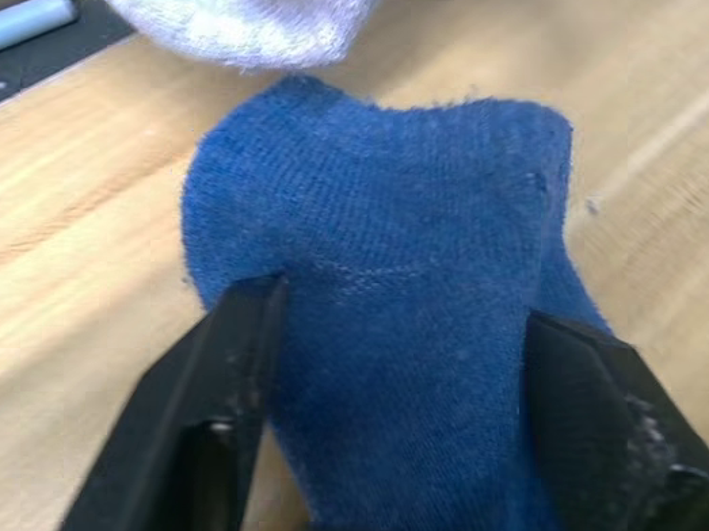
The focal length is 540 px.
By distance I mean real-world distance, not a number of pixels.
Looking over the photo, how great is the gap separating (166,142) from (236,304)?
92mm

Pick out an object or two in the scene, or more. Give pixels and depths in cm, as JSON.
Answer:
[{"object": "sock", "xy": [382, 190], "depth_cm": 10.5}]

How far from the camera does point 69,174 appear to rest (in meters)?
0.152

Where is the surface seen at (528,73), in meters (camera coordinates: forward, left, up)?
(0.187, -0.060, 0.067)

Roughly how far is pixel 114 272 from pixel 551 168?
0.356 feet

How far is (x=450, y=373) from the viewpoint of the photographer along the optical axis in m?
0.092

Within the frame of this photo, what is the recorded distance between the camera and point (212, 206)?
0.109m

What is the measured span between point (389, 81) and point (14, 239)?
122 mm

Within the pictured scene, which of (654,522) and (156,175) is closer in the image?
(654,522)

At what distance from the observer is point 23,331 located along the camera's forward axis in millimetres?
132

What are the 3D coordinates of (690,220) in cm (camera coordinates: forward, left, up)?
(16.6, -10.6, 1.4)

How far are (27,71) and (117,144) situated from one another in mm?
39

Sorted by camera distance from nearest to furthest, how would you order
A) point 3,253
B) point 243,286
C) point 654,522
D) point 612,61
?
point 654,522 < point 243,286 < point 3,253 < point 612,61

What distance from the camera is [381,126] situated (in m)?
0.112

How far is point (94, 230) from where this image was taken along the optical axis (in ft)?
0.475

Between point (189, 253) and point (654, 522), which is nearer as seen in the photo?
point (654, 522)

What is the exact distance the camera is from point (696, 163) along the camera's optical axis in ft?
0.576

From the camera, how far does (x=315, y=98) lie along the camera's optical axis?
11.8cm
